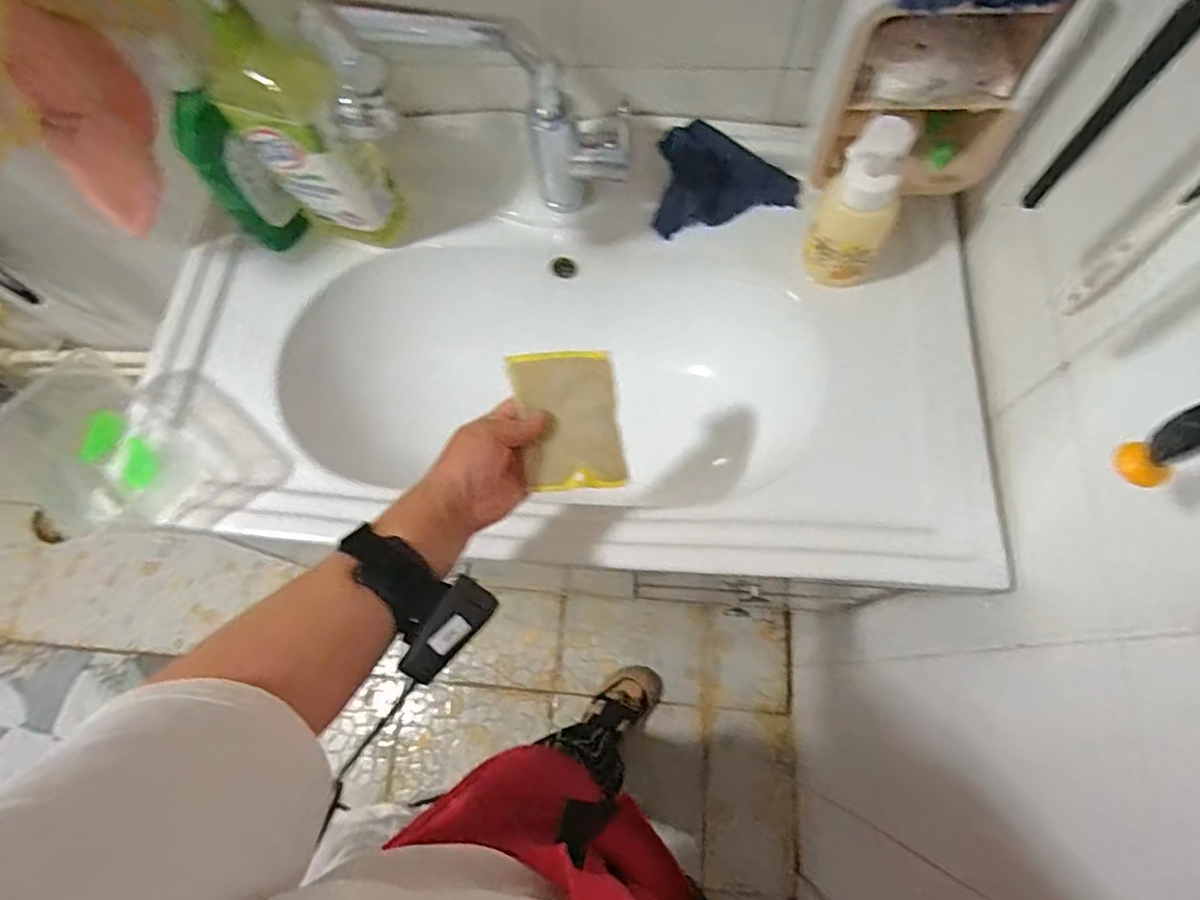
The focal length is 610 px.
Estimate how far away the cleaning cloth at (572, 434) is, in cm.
48.3
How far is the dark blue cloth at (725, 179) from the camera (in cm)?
64.5
